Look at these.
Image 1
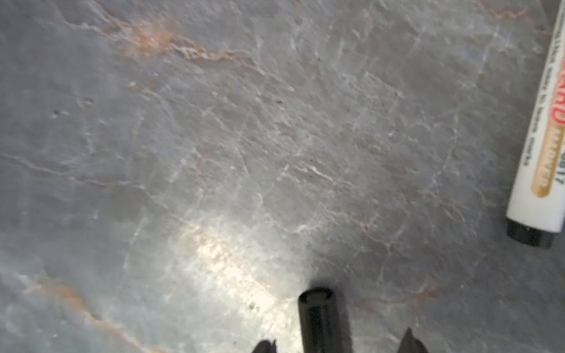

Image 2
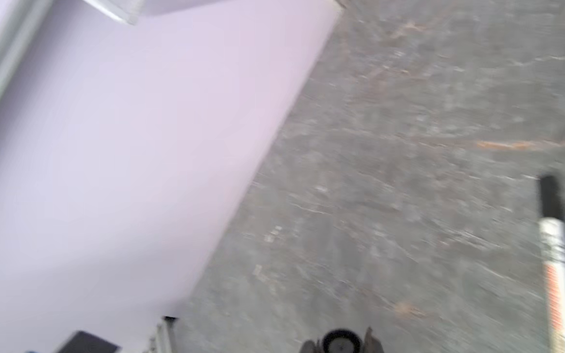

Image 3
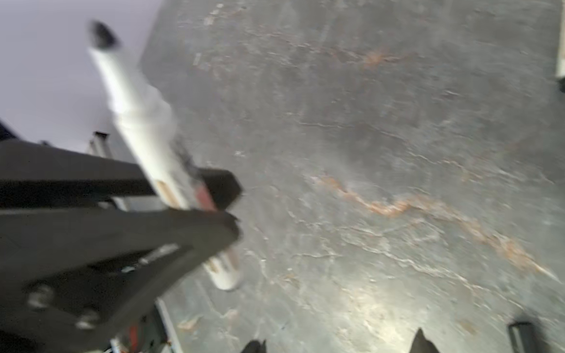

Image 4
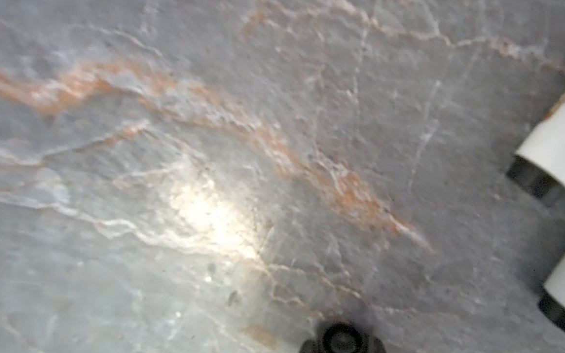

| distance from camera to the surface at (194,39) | 8.3 centimetres |
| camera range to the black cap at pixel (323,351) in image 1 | 10.7 centimetres |
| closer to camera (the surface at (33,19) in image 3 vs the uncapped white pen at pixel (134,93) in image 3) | The uncapped white pen at pixel (134,93) in image 3 |
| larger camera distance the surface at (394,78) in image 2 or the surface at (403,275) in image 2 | The surface at (394,78) in image 2 |
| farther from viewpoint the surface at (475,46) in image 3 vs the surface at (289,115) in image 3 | The surface at (289,115) in image 3 |
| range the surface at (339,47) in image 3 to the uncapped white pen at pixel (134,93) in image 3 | 22.3 centimetres |
